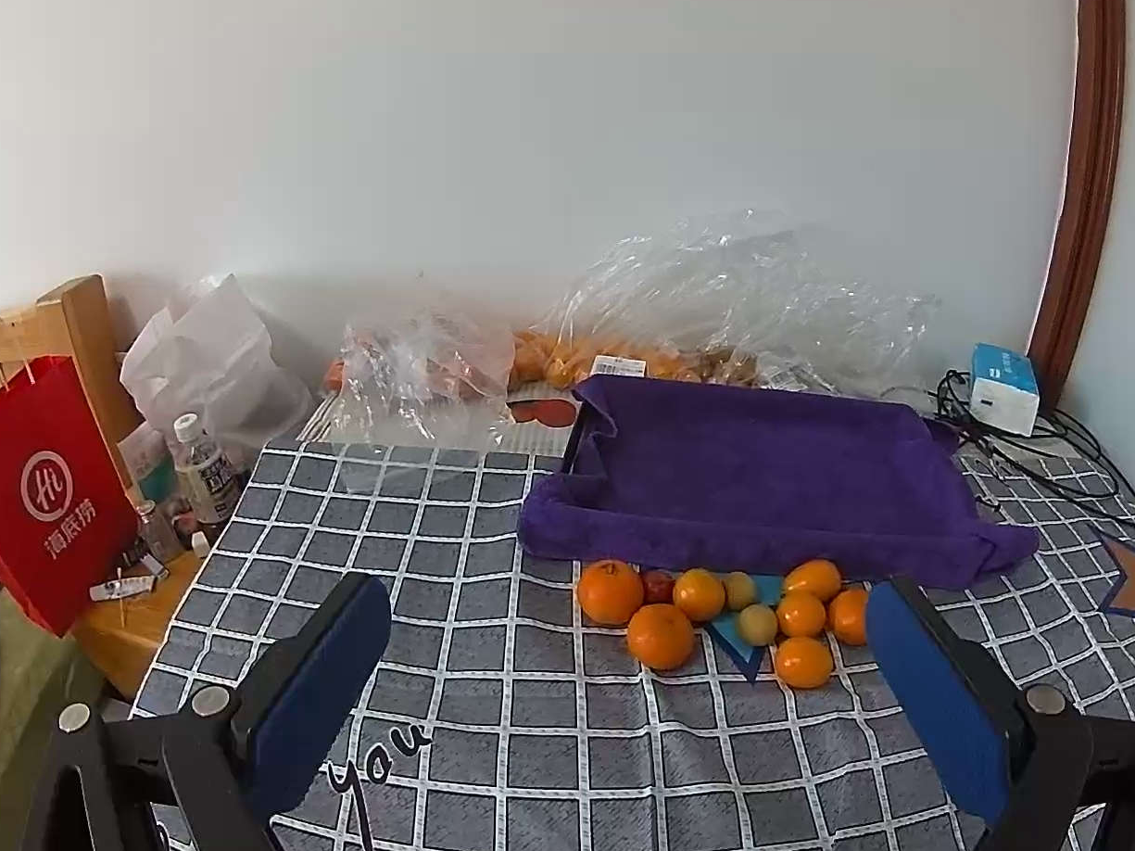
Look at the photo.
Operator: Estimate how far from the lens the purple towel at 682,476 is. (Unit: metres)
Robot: about 0.483 m
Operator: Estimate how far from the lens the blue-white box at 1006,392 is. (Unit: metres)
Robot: about 0.570 m
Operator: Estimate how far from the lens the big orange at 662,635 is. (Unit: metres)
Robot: about 0.314 m
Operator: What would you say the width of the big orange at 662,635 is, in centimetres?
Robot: about 4.0 cm
